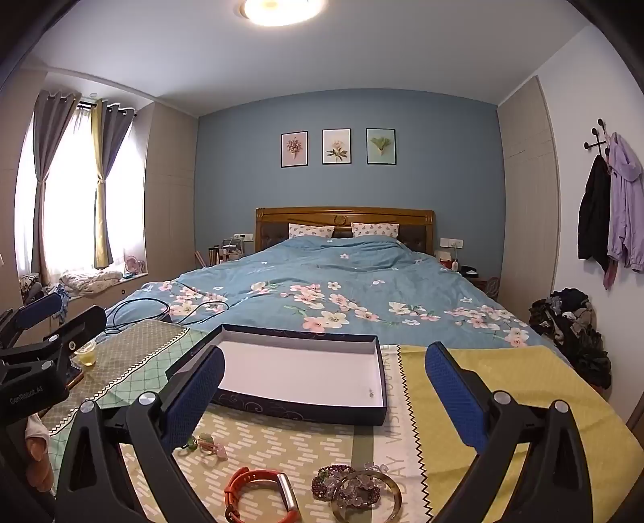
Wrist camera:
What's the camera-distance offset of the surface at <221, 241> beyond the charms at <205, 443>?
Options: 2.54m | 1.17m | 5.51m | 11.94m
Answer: 2.54m
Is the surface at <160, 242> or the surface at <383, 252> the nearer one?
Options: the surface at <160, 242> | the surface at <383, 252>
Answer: the surface at <383, 252>
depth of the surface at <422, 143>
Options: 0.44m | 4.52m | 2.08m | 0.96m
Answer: 2.08m
